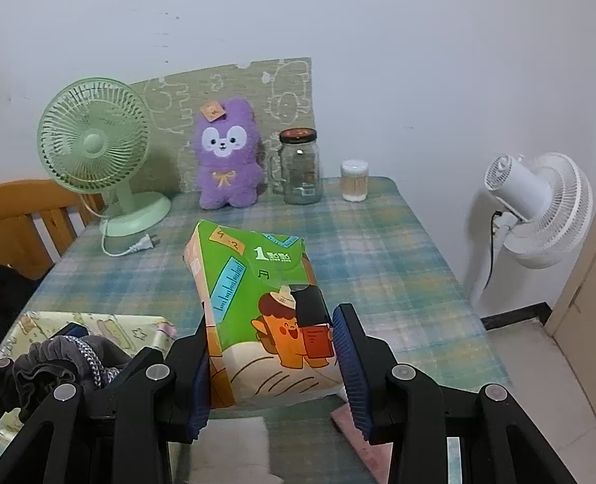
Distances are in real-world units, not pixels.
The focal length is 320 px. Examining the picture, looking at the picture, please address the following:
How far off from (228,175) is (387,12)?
486 millimetres

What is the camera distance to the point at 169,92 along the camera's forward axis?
588mm

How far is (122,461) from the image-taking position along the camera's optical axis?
45 mm

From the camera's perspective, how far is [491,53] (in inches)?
21.89

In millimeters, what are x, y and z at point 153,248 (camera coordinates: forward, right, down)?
(533, -261, 13)

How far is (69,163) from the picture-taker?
0.43 meters

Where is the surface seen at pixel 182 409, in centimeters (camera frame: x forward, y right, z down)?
(6.8, -2.8, 4.2)

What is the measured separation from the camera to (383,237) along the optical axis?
0.51 metres

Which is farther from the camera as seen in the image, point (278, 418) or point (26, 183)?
point (26, 183)

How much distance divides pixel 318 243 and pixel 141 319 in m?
0.32

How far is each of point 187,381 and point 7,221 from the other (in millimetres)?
1078

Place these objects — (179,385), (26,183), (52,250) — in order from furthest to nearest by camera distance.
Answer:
(52,250)
(26,183)
(179,385)

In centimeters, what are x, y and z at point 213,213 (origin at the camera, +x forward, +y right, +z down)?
(62.5, -17.1, -5.8)

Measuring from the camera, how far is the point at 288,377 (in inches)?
3.50

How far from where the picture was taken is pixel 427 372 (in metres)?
0.30

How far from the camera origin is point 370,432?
6.6cm

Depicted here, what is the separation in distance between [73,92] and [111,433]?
1.761 ft

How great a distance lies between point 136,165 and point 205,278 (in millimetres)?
517

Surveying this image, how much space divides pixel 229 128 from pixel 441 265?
0.46m

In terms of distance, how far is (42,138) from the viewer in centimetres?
38.8

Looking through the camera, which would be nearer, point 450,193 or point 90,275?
point 90,275

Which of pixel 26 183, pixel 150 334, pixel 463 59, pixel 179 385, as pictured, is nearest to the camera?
pixel 179 385
